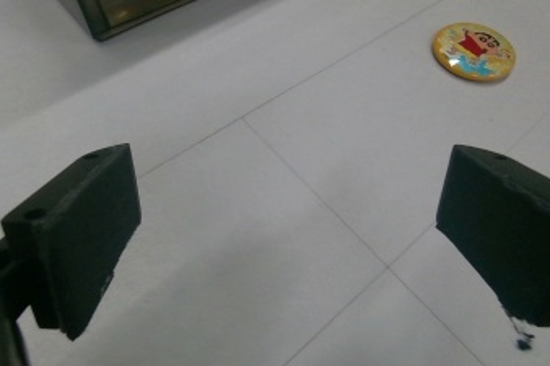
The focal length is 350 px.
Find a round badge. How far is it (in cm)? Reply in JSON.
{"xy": [474, 52], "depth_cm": 18.7}
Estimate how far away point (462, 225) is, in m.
0.084
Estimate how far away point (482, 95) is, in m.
0.182
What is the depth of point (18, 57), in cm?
17.5
